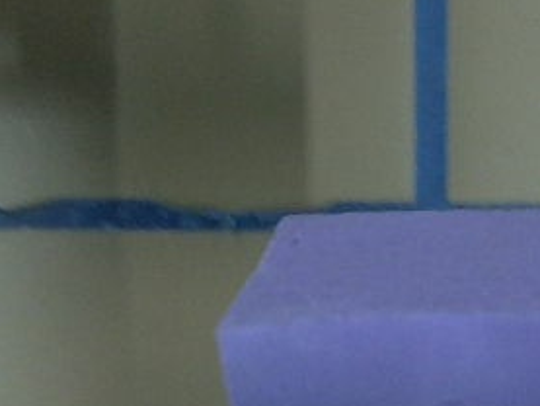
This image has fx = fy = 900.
Along the viewing direction, how far away is the spot at pixel (6, 241)?
Answer: Roughly 29.3 cm.
Along the viewing direction, how far away is the purple block near (447, 391)?
Answer: Roughly 12.1 cm.
Along the viewing direction, how far away is the spot at pixel (145, 289)?
Answer: Roughly 29.0 cm.
Along the viewing direction, how far away is the spot at pixel (160, 162)?
Answer: Roughly 27.9 cm.
